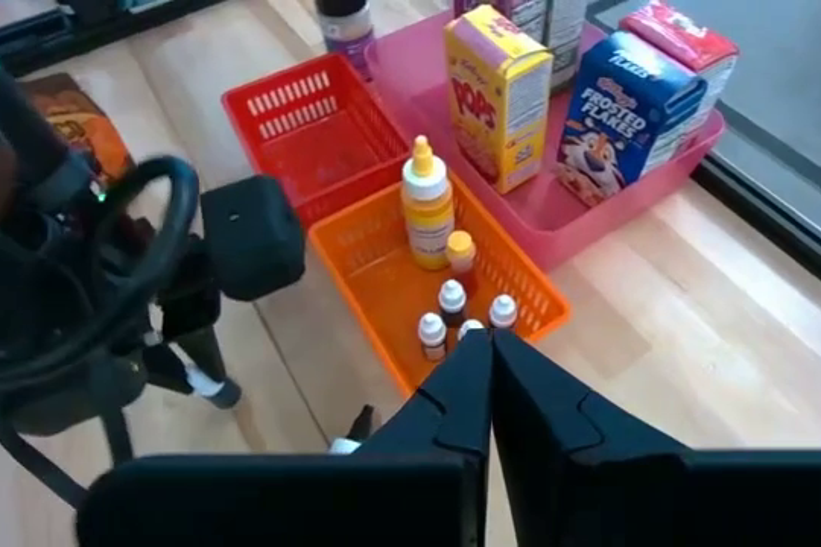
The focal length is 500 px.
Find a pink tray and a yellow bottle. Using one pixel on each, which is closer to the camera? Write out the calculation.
Pink tray: at (625, 208), depth ≈ 36.5 cm
Yellow bottle: at (421, 196), depth ≈ 31.0 cm
Comparison: 31.0 < 36.5
Closer to the camera: yellow bottle
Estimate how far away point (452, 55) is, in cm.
36.0
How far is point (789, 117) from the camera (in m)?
1.566
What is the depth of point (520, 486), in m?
0.082
